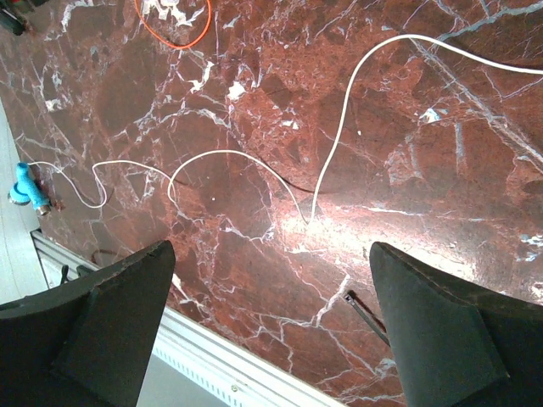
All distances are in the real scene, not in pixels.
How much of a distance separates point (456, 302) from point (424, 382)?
0.81 inches

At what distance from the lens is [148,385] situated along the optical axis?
64.0 cm

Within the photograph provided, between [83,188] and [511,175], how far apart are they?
1.898 ft

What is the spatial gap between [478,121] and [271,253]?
0.221 meters

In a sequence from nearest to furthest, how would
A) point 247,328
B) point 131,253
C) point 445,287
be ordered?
point 445,287
point 247,328
point 131,253

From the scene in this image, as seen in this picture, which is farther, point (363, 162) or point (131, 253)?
point (131, 253)

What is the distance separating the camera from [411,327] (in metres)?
0.084

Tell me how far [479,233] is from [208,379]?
0.451 meters

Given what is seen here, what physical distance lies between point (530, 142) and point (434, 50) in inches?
3.21

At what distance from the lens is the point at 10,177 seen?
70.8 centimetres

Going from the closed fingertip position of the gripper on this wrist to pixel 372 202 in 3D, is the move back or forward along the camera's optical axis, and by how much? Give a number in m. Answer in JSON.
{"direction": "forward", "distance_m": 0.121}

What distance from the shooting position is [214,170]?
36.2 cm

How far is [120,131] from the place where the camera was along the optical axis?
1.428 feet

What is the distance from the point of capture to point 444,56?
0.210m

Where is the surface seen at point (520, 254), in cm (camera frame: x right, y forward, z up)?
(16.6, 22.2, -3.3)

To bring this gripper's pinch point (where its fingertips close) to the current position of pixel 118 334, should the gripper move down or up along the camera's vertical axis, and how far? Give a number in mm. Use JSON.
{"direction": "down", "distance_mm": 20}

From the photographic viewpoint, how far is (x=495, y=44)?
0.637 ft

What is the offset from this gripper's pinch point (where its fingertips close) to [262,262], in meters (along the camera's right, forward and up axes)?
(-0.006, 0.216, -0.044)

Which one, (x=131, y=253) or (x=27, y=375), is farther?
(x=131, y=253)

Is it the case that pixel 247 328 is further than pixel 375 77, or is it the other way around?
pixel 247 328

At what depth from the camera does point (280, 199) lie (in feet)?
1.059

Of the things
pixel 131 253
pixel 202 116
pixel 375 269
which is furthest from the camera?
pixel 131 253

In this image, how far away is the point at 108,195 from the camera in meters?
0.510

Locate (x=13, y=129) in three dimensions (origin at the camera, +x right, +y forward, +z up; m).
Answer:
(-0.500, 0.634, 0.148)

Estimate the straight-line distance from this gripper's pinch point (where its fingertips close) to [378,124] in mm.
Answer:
151

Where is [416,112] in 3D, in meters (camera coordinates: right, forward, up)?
(0.099, 0.230, 0.065)

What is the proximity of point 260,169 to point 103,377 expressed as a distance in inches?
9.87
